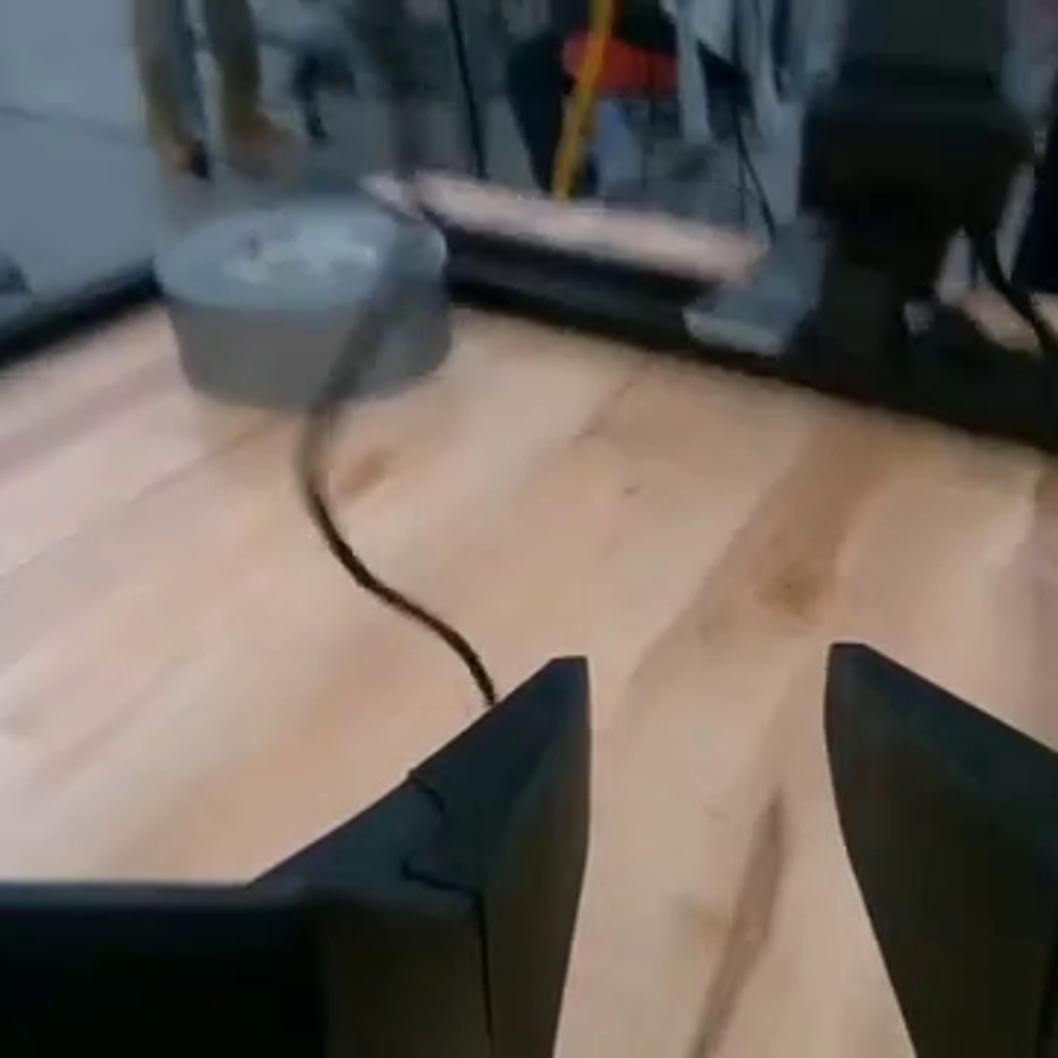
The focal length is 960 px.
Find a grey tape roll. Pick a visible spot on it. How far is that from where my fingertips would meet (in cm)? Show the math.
Where the fingertips would meet: at (706, 704), depth ≈ 11.0 cm
Grey tape roll: at (268, 274), depth ≈ 44.6 cm
Ahead = object depth - fingertip depth = 44.6 - 11.0 = 33.6 cm
Right of the fingertips ≈ -17.4 cm
Down from the fingertips ≈ -14.3 cm
Total distance = sqrt(ahead^2 + right^2 + down^2) = sqrt(33.6^2 + (-17.4)^2 + (-14.3)^2) = 40.5 cm
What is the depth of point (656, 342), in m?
0.485
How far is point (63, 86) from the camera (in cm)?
363.3
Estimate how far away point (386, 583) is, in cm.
34.0
